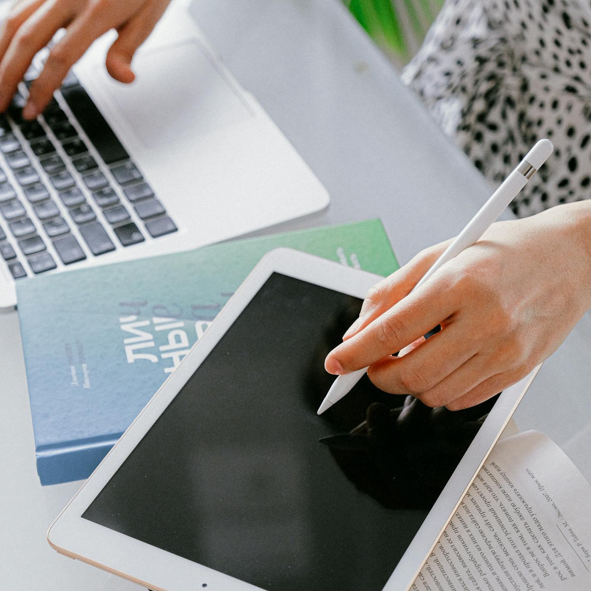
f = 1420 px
Q1. How far away from the viewer does the laptop keyboard sit?
A1. Approx. 80.6cm.

Q2. So how far is the laptop keyboard at <33, 162> from the tablet at <280, 475>?
A2. Approx. 26.0cm.

